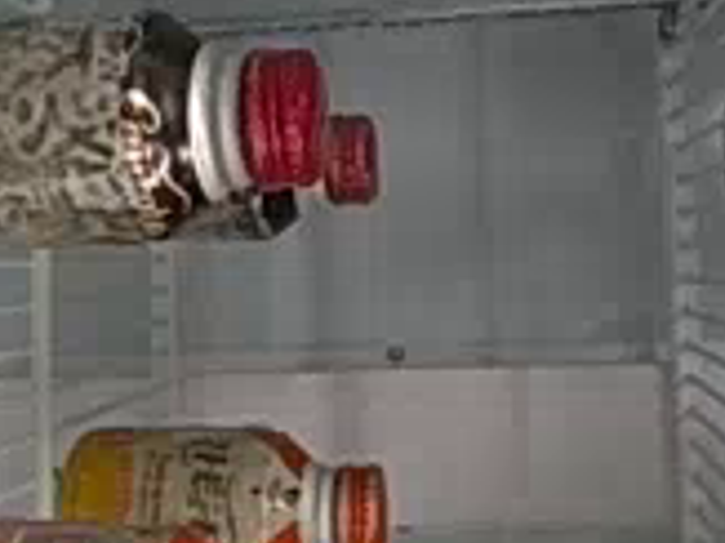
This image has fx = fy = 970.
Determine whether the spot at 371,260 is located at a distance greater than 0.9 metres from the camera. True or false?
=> False.
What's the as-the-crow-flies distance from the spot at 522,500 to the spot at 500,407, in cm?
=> Just about 5.0 centimetres.
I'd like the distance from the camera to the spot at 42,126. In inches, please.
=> Depth: 9.4 inches.
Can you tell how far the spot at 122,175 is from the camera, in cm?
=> Approximately 24.1 centimetres.
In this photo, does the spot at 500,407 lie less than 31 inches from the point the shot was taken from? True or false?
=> True.
